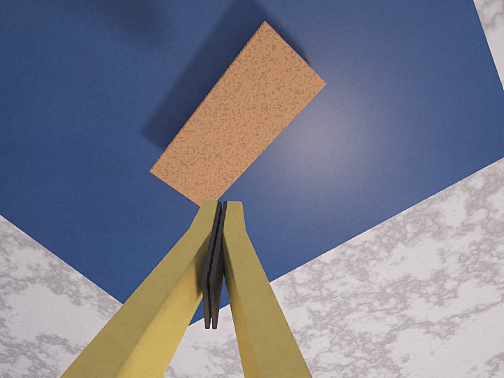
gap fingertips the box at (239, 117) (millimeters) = 105
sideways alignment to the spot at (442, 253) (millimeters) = right by 210
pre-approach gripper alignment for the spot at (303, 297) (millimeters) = right by 69, down by 212
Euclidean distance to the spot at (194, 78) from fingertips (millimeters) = 157
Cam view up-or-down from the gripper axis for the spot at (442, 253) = down
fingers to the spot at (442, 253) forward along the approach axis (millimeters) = 148
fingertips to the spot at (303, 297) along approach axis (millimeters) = 146
